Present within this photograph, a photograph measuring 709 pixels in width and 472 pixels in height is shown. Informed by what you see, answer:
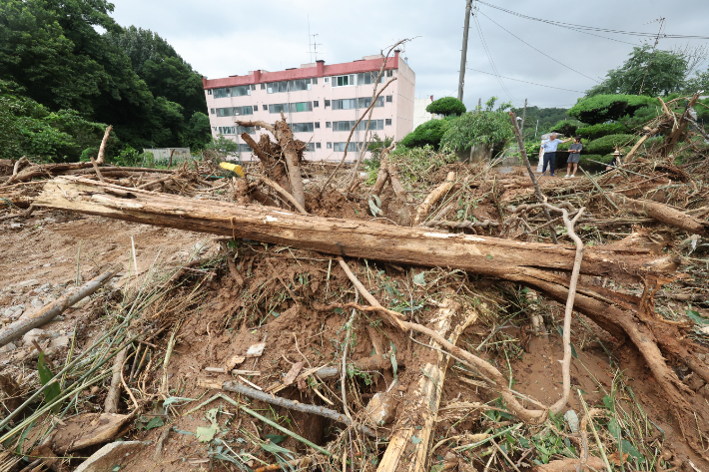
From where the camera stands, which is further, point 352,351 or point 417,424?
point 352,351

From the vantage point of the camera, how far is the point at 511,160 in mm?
11883

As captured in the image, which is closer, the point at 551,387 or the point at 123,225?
the point at 551,387

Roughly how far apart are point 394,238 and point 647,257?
161cm

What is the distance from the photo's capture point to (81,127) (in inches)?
599

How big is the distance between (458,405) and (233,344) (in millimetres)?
1462

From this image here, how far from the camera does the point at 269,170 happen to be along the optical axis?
2.78m

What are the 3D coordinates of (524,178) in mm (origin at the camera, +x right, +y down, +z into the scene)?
(3396, -1155, 5492)

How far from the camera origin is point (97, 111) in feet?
81.6

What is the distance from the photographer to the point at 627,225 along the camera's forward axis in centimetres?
351

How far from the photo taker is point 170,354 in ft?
6.12

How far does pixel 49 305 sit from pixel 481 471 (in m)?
3.21

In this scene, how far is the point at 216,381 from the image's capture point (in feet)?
5.44

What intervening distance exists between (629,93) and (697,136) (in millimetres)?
12123

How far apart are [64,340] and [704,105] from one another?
44.6 feet

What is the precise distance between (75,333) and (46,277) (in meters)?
1.68

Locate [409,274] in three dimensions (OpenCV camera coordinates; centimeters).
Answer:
(44, 31, 219)

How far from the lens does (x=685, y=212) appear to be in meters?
3.17

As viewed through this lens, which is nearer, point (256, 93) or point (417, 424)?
point (417, 424)

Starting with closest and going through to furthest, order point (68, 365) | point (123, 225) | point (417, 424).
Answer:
1. point (417, 424)
2. point (68, 365)
3. point (123, 225)

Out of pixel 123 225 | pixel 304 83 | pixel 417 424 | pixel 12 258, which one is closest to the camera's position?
pixel 417 424

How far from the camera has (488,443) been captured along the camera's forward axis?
1.50 meters

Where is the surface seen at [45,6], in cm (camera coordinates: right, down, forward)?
(-2508, -1864, 2234)
